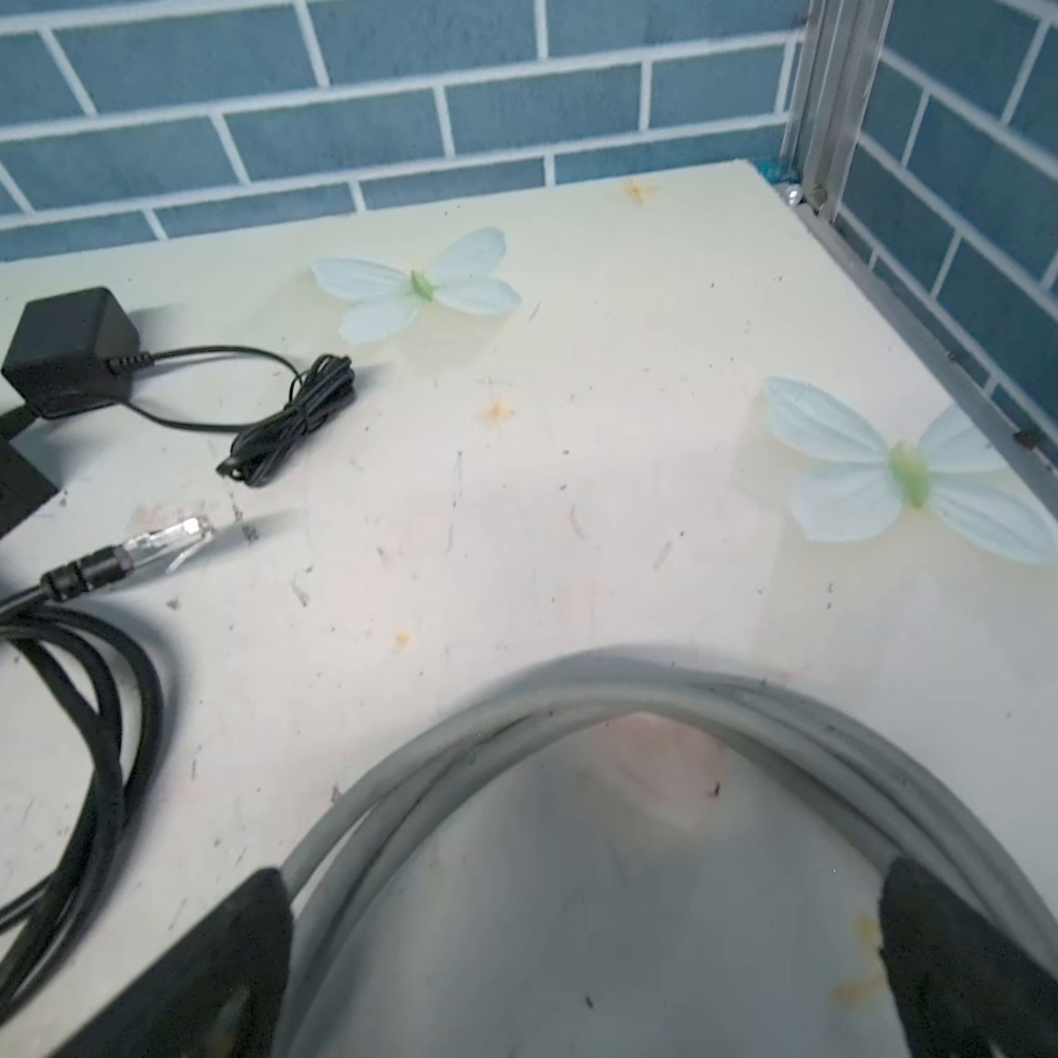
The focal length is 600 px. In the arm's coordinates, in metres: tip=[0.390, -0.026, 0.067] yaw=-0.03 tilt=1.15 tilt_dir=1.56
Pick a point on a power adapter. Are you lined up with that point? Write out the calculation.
Power adapter: at (72, 353)
Going straight down, the gripper lands at: (583, 949)
Gap right in the picture ≈ -0.203 m
Gap up in the picture ≈ 0.194 m
Picture right, in the arm's axes = (cos(yaw), sin(yaw)) = (cos(-0.03), sin(-0.03)) = (1.000, -0.030)
Picture up, in the arm's axes = (-sin(yaw), cos(yaw)) = (0.030, 1.000)
Move = gap right × picture right + gap up × picture up = -0.203 × (1.000, -0.030) + 0.194 × (0.030, 1.000) = (-0.197, 0.200) m
Target = tip + move = (0.390, -0.026) + (-0.197, 0.200) = (0.193, 0.174) m
Length of the move = √((-0.197)² + 0.200²) = 0.281 m
Lined up (within 0.02 m)? 0.281 ≥ 0.02, so no
